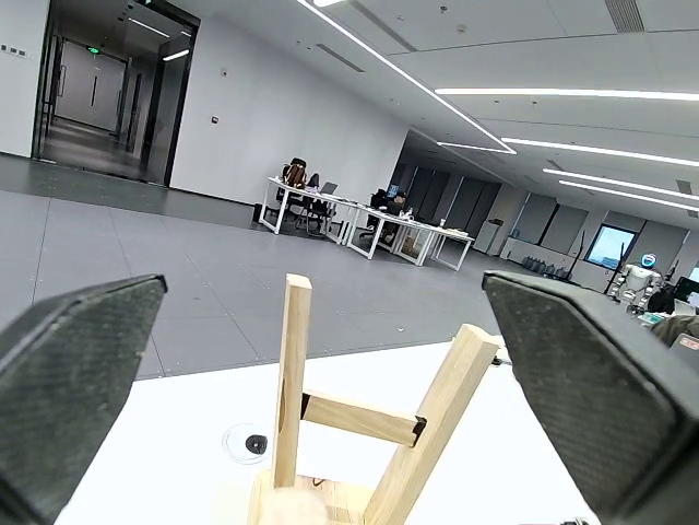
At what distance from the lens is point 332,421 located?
24.3cm

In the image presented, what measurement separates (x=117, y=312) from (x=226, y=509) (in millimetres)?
327

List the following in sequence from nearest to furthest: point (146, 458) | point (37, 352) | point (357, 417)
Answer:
point (37, 352) → point (357, 417) → point (146, 458)

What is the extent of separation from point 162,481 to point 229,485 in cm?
6.4

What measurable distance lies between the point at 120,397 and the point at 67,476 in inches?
0.79

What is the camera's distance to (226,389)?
473 mm

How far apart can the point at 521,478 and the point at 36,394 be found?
61.8 centimetres

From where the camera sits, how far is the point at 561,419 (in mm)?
67

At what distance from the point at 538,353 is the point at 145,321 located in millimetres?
98

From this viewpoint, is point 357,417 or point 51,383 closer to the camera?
point 51,383

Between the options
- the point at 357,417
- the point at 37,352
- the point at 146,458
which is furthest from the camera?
the point at 146,458

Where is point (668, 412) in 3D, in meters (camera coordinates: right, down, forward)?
(0.044, 0.019, 0.045)

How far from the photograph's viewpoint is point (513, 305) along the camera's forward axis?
3.23 inches

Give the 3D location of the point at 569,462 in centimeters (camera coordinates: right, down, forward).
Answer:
(4.4, 3.7, 6.5)

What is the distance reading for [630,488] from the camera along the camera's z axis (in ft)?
0.17

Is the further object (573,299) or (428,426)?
(428,426)

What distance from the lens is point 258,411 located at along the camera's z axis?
452 mm

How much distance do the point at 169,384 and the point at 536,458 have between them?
595mm

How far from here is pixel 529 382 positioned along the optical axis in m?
0.08

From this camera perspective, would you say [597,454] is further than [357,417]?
No

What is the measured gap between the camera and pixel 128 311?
0.267ft

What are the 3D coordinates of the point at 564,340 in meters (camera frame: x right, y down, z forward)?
(0.043, 0.013, 0.065)

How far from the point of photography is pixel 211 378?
487mm
